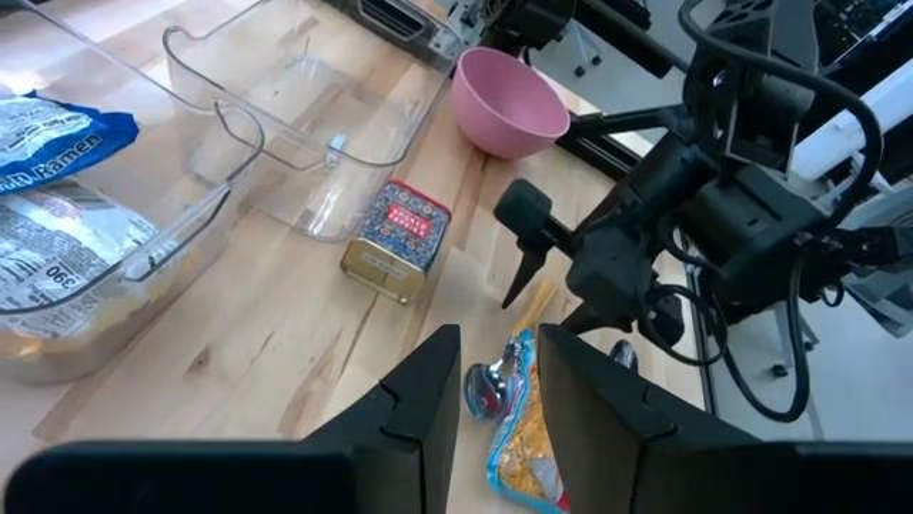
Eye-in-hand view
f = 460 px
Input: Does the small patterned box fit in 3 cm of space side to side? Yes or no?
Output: No
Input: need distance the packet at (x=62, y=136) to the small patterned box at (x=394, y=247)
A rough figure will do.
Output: I get 21 cm.
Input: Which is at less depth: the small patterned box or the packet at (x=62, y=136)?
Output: That would be the packet.
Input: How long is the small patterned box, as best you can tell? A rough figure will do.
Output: around 9 cm
